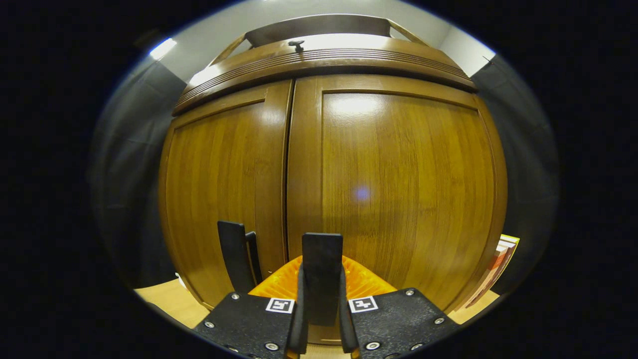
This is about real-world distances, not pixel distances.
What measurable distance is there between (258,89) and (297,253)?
0.782 feet

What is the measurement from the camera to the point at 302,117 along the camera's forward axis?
0.521 feet

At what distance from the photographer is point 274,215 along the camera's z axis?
0.518 ft

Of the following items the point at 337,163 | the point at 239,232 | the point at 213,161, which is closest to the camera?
the point at 239,232

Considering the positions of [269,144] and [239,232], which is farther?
[269,144]

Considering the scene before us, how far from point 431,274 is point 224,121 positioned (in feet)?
1.166

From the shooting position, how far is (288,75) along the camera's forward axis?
0.166 m

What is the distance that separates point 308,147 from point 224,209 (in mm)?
135

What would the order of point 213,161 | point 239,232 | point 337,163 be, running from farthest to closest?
point 213,161, point 337,163, point 239,232

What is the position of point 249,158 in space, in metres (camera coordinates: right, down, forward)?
(-0.081, -0.032, 0.170)

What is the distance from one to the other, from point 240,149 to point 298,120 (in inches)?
3.22

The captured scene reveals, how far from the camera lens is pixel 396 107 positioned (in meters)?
0.141

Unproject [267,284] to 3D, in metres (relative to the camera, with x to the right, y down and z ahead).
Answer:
(-0.037, 0.080, 0.086)

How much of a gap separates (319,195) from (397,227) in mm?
86

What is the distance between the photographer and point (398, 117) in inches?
5.54

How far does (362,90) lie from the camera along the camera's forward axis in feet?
0.490

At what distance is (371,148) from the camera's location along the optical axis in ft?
0.481

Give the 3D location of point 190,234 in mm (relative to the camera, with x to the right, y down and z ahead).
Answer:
(-213, 96, 183)

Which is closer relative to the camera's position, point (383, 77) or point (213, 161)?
point (383, 77)

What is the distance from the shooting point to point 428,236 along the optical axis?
0.428 feet

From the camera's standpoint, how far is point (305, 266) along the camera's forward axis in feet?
0.359

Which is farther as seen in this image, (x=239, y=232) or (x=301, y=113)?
(x=301, y=113)

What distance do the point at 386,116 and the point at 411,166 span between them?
0.214 ft
